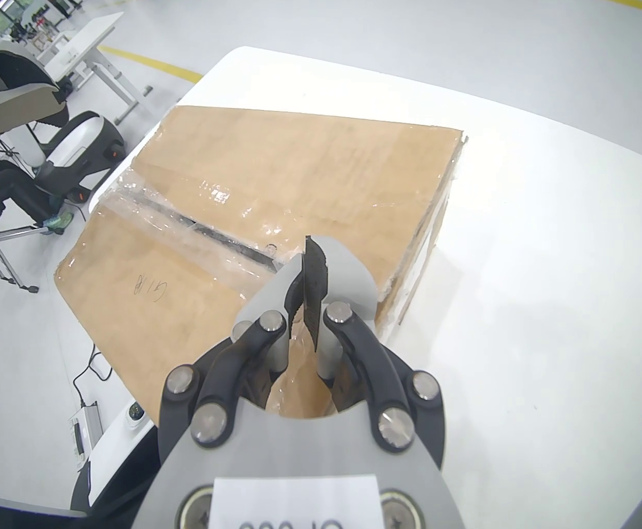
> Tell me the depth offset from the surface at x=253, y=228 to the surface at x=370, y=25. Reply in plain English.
The camera's distance to the surface at x=370, y=25 is greater than its distance to the surface at x=253, y=228 by 130.9 cm.
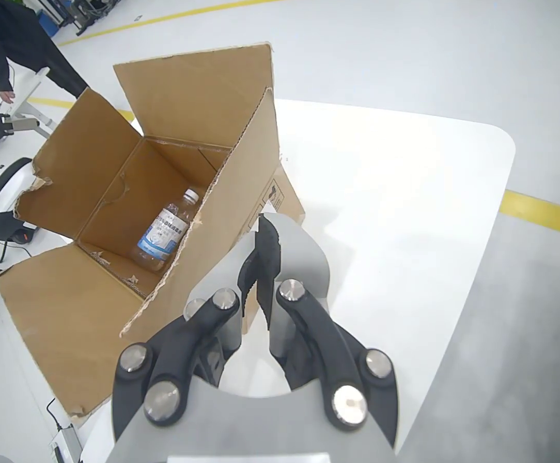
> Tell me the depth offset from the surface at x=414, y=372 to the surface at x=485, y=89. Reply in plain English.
The camera's distance to the surface at x=485, y=89 is greater than its distance to the surface at x=414, y=372 by 86.8 cm.
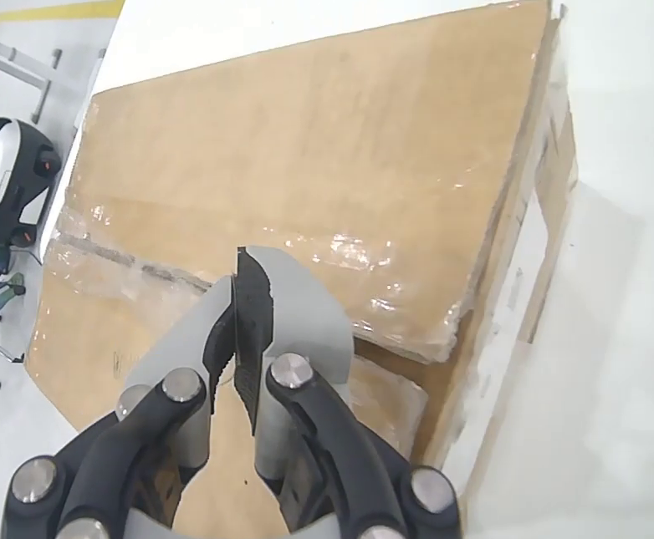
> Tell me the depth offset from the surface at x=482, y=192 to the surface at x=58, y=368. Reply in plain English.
The camera's distance to the surface at x=58, y=368 is greater than its distance to the surface at x=482, y=192 by 12.1 cm.
